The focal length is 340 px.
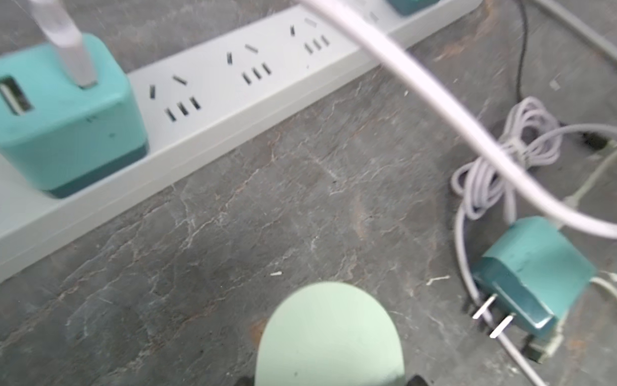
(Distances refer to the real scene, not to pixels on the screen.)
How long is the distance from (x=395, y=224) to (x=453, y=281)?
0.045 m

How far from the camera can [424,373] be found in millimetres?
166

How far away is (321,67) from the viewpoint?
0.191 metres

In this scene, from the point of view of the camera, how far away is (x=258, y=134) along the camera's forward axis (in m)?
0.198

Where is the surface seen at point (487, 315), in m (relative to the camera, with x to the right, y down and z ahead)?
(0.099, 0.063, 0.179)

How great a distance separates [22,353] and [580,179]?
13.30 inches

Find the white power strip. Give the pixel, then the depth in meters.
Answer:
(214,100), 0.169 meters

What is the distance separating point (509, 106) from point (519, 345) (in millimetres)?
164

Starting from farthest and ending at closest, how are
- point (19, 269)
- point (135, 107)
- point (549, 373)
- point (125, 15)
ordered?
1. point (125, 15)
2. point (549, 373)
3. point (19, 269)
4. point (135, 107)

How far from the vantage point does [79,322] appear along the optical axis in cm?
15.1

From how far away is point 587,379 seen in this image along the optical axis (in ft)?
0.591

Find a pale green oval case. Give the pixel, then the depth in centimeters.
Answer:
[329, 362], 8.4 centimeters

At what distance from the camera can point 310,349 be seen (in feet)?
0.279

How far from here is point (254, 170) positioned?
192 millimetres

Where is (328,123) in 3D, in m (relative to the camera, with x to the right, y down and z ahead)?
(0.014, -0.041, 0.214)

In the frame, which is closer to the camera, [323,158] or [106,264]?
[106,264]

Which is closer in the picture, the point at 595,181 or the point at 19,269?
the point at 19,269

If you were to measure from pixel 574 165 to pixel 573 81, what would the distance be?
85 mm

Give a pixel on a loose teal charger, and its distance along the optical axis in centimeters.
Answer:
(533, 277), 16.3 centimeters

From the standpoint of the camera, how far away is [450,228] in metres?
0.201
